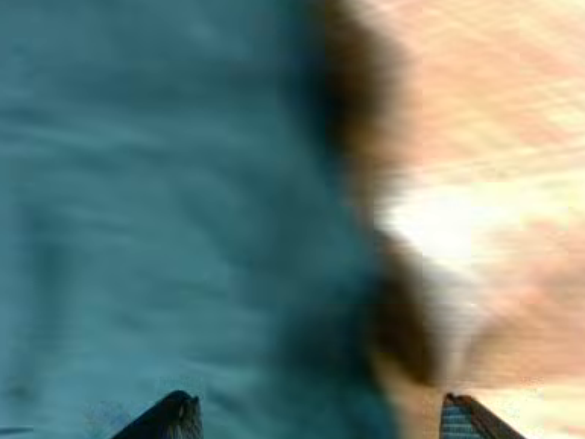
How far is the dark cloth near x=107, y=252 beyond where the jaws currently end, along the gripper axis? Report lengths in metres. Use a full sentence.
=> Counting only the direction the gripper points, the dark cloth near x=107, y=252 is ahead of the jaw tips by 0.052 metres.
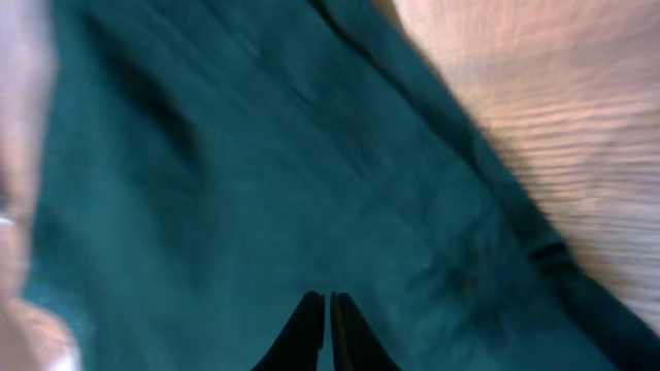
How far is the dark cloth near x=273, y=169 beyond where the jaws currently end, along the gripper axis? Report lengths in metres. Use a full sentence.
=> Counting only the direction the gripper points, the dark cloth near x=273, y=169 is ahead of the jaw tips by 0.078 metres.
